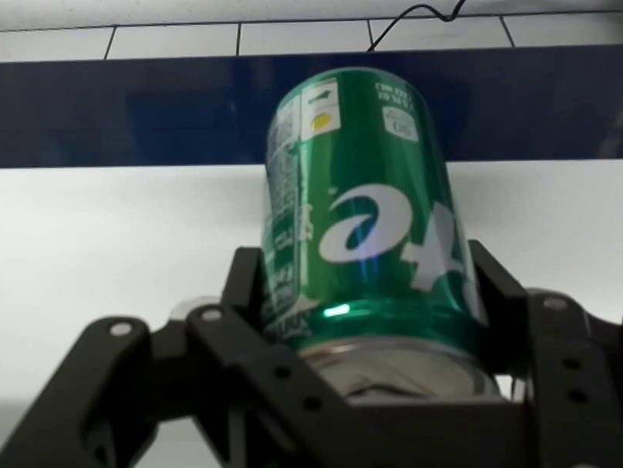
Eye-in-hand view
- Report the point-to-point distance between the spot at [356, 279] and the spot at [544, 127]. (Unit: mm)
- 142 mm.
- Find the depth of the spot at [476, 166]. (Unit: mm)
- 220 mm.
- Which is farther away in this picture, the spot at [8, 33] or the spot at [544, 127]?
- The spot at [8, 33].
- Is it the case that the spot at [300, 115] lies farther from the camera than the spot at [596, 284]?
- No.
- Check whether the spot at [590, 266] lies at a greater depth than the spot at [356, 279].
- Yes.
